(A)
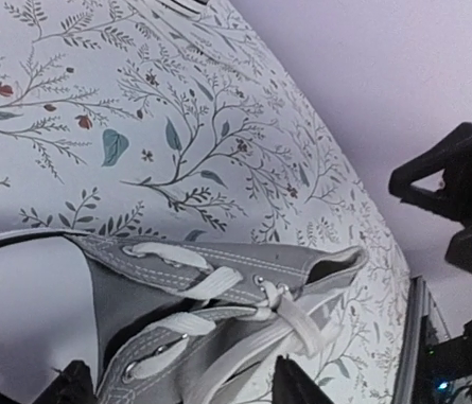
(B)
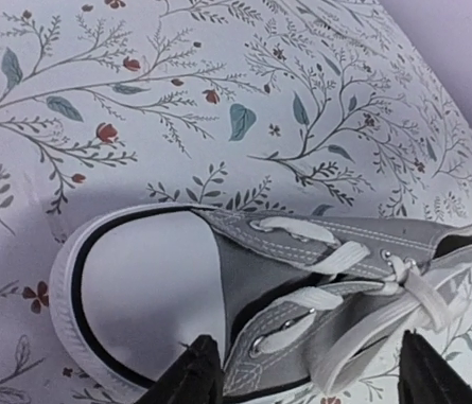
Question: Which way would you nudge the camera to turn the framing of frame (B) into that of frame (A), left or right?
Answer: right

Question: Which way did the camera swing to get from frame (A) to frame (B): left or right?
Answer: left

